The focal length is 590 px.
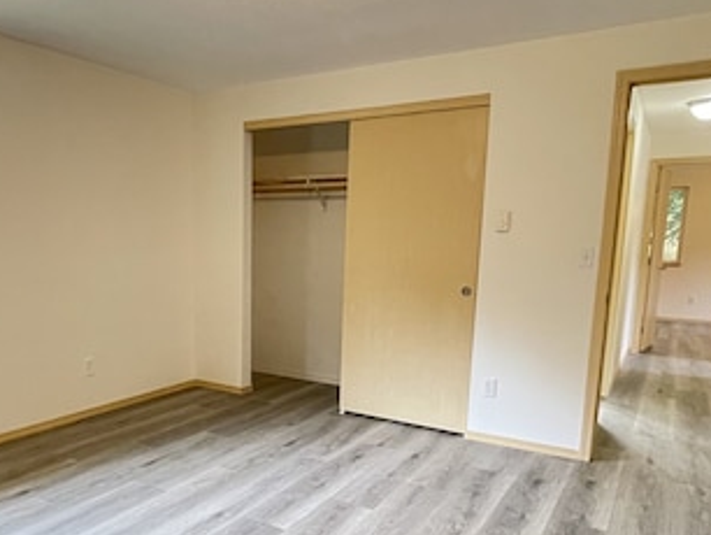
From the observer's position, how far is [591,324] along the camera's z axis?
341cm

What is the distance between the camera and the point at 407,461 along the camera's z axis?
3.26 m

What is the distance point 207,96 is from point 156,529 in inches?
131

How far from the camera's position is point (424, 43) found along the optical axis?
3552mm

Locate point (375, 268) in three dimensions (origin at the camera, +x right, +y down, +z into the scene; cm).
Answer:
(10, 3, 408)

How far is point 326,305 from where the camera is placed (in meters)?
5.08

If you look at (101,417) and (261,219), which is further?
(261,219)

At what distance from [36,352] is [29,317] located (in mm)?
226

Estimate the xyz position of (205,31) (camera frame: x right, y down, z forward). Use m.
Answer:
(-0.82, -1.22, 3.22)

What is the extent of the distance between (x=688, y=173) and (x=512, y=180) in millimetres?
6520

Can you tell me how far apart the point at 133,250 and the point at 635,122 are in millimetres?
3784

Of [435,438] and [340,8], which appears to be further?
[435,438]

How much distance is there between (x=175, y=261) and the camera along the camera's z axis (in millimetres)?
4479

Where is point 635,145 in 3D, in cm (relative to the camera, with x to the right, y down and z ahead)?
(206, -87, 495)

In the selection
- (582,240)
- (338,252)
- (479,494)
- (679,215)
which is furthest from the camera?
(679,215)

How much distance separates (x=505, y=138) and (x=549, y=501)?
1.98 metres

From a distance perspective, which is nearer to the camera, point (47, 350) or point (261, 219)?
point (47, 350)

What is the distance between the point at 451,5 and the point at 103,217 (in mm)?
2427

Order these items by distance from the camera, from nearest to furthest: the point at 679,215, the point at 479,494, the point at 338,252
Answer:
the point at 479,494 → the point at 338,252 → the point at 679,215

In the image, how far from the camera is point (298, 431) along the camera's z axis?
3678mm

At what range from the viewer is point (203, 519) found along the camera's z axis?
7.90 ft

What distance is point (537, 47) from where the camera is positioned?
11.6ft

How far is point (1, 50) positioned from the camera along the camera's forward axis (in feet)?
10.5
